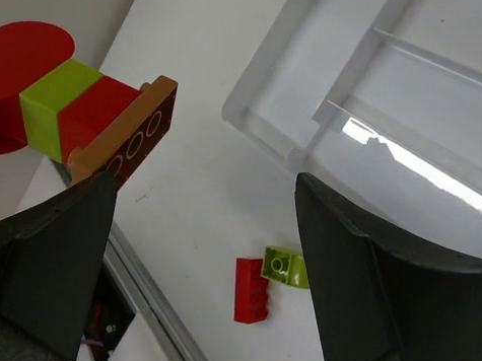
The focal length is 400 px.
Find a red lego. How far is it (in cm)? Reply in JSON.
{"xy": [252, 296], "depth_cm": 40.5}
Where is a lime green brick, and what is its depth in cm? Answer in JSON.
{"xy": [69, 80], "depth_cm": 17.1}
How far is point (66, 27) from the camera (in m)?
0.689
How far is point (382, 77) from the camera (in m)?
0.390
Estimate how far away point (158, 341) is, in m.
0.501
